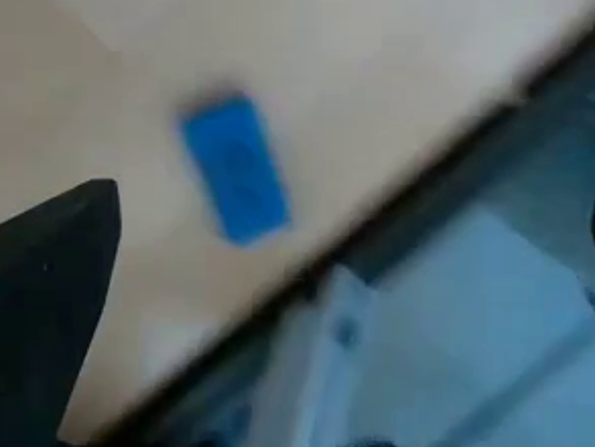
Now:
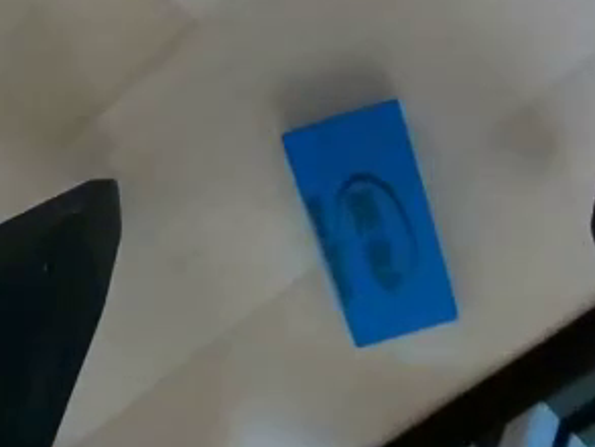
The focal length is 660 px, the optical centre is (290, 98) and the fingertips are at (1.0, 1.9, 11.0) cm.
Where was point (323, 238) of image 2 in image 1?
[209, 185]
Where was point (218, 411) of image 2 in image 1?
[139, 310]
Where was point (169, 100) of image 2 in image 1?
[105, 107]
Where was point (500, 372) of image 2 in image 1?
[323, 255]
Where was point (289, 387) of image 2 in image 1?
[187, 284]
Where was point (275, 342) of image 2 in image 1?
[178, 255]
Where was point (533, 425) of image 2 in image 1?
[335, 278]
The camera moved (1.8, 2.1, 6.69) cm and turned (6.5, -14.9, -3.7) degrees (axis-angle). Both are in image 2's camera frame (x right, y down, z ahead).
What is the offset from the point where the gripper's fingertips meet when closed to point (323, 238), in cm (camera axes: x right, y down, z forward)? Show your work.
Same point in image 1: (209, 185)
Lens distortion: small
Without the rotation = (209, 185) rotated by (-6.5, 14.9, 3.7) degrees = (374, 263)
Parallax in x = 374 − 323 = 51 px
Pixels from centre = 374 − 290 = 84 px
Depth = (focal length × move right − pixels from centre × move ahead) / parallax = (660 × 1.8 − 84 × 6.69) / 51 = (1188 − 561.96) / 51 = 626.04 / 51 = 12.3 cm
Right of the camera = (x − centre x) × depth / focal length = (323 − 290) × 12.3 / 660 = 0.6 cm
Down from the camera = (y − centre y) × depth / focal length = (238 − 98) × 12.3 / 660 = 2.6 cm
From the fingertips = (right, down, depth) − fingertips = (0.6, 2.6, 12.3) − (1.0, 1.9, 11.0) = (-0.4, 0.7, 1.3) cm
If I closed now, would that point be between the fingertips? maybe
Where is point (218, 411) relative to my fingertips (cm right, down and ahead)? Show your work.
Same point in image 1: (139, 310)
Lens distortion: small
Without the rotation = (139, 310) rotated by (-6.5, 14.9, 3.7) degrees = (295, 384)
Parallax in x = 295 − 218 = 77 px
Pixels from centre = 295 − 290 = 5 px
Depth = (focal length × move right − pixels from centre × move ahead) / parallax = (660 × 1.8 − 5 × 6.69) / 77 = (1188 − 33.45) / 77 = 1154.55 / 77 = 15.0 cm
Right of the camera = (x − centre x) × depth / focal length = (218 − 290) × 15.0 / 660 = -1.6 cm
Down from the camera = (y − centre y) × depth / focal length = (411 − 98) × 15.0 / 660 = 7.1 cm
From the fingertips = (right, down, depth) − fingertips = (-1.6, 7.1, 15.0) − (1.0, 1.9, 11.0) = (-2.6, 5.2, 4.0) cm
If I closed now, would that point be between the fingertips? no
